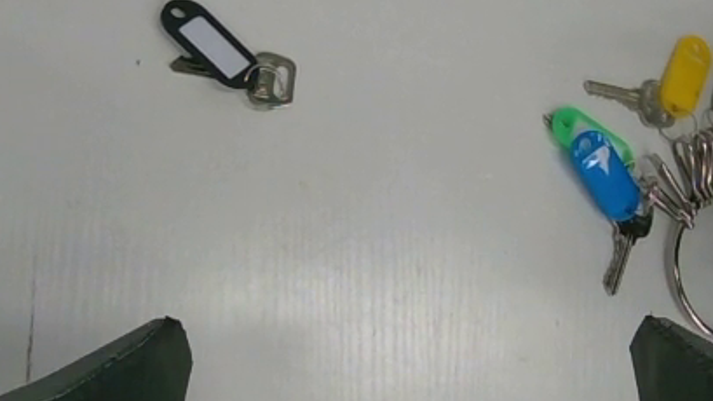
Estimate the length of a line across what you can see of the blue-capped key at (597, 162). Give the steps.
Actual span ≈ 4.8 cm
Opposite edges: (580, 133), (630, 217)
Span in pixels = √((630 - 580)² + (217 - 133)²) = 98 px
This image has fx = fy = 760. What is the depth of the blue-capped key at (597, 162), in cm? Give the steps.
Distance = focal length · actual span / span in pixels = 760 · 4.8 / 98 = 37.2 cm
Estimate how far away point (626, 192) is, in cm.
37.0
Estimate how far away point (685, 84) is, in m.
0.395
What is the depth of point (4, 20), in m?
0.302
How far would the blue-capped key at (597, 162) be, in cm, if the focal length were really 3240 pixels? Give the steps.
Distance = focal length · actual span / span in pixels = 3240 · 4.8 / 98 = 158.7 cm
